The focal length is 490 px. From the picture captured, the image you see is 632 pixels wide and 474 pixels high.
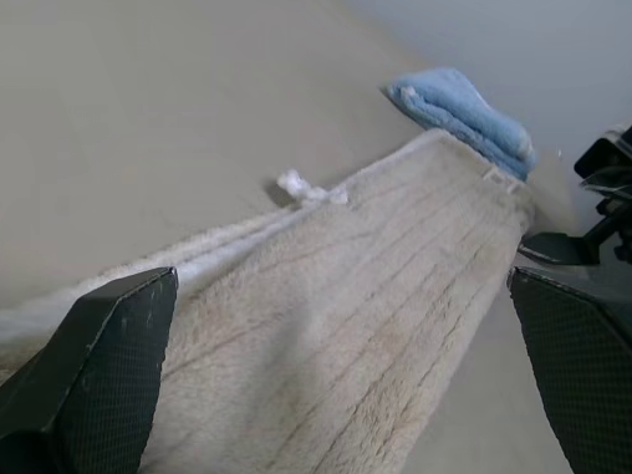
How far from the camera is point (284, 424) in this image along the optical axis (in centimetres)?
14.7

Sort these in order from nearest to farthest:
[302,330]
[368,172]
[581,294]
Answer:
[581,294] < [302,330] < [368,172]

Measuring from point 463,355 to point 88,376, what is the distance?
0.652 ft

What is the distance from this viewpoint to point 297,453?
14.3 cm

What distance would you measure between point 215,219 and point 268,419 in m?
0.091

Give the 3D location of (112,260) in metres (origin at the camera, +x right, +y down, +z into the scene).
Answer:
(-0.068, 0.008, 0.161)

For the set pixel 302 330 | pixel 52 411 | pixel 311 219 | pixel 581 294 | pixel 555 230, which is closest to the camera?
pixel 52 411

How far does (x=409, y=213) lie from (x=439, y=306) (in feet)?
0.263

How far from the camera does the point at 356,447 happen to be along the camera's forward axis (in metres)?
0.158

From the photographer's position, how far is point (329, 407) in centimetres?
16.3

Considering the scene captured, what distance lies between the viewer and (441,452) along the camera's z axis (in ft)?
0.595

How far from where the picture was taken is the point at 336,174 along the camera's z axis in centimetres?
29.6

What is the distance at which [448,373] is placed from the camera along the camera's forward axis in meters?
0.215

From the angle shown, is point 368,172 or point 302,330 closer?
point 302,330

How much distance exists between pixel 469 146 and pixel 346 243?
11.38 inches

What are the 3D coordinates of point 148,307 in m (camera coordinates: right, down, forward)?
(-0.030, 0.013, 0.087)

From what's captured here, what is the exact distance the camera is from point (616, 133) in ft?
1.393

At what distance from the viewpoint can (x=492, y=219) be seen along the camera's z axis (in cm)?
39.0

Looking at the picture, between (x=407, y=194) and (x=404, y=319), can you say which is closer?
(x=404, y=319)

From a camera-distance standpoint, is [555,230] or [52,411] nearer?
[52,411]

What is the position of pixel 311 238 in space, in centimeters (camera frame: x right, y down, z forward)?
(-0.2, 0.1, 23.1)

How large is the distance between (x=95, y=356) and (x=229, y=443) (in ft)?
0.261

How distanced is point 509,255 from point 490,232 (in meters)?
0.023
